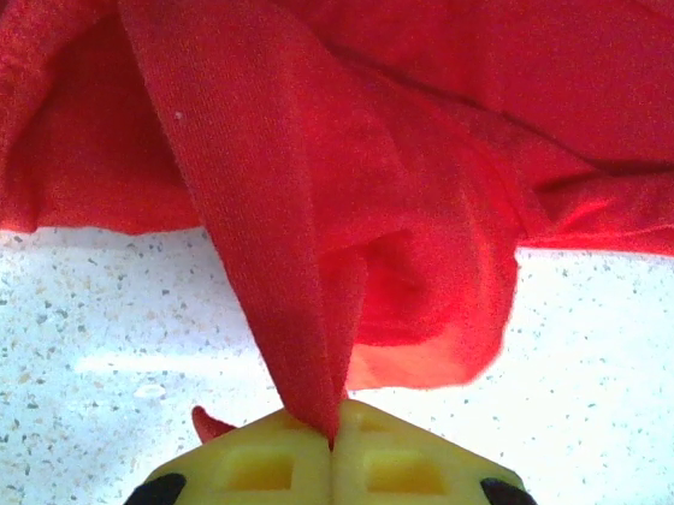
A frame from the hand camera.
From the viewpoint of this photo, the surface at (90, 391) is 19.0 cm away.
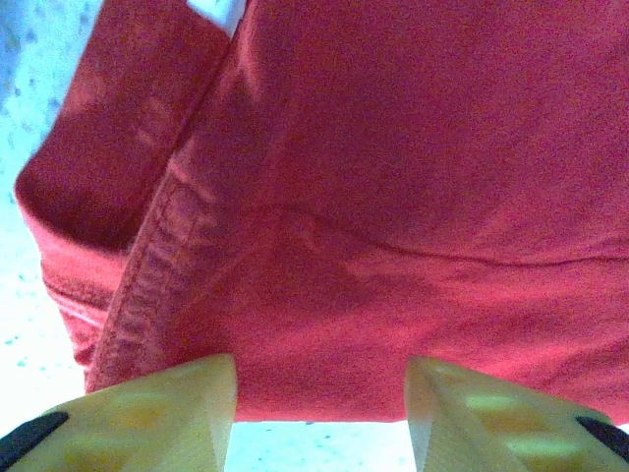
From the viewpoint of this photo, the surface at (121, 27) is 8.0 cm away.
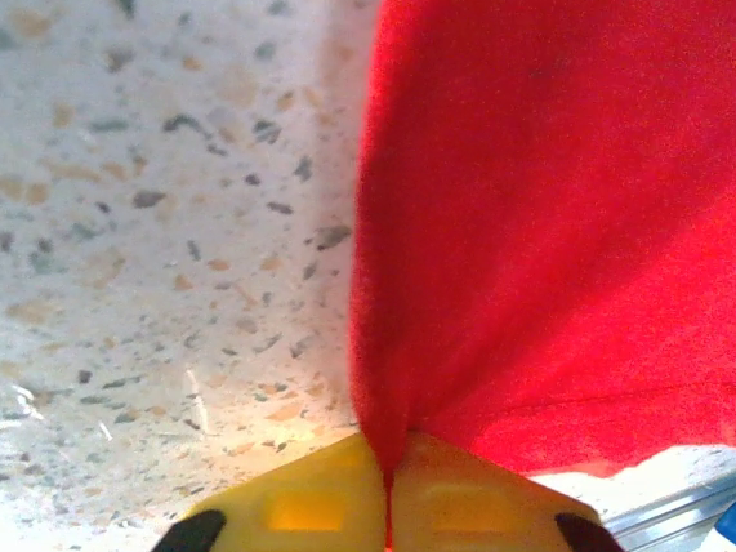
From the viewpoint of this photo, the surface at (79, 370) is 6.2 cm away.
